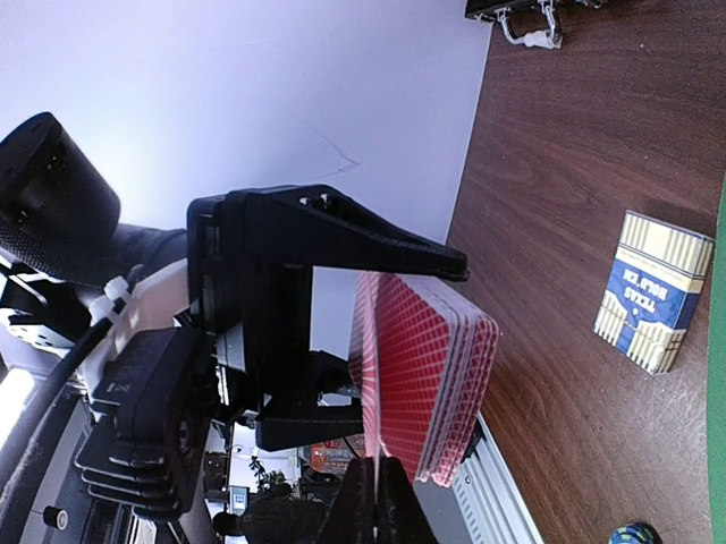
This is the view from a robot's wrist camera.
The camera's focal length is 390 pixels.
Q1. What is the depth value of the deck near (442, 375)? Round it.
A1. approx. 10 cm

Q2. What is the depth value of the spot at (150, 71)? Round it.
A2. approx. 44 cm

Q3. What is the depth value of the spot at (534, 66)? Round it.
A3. approx. 35 cm

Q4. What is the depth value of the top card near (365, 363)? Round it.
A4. approx. 15 cm

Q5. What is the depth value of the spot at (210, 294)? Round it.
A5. approx. 14 cm

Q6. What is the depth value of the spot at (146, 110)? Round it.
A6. approx. 47 cm

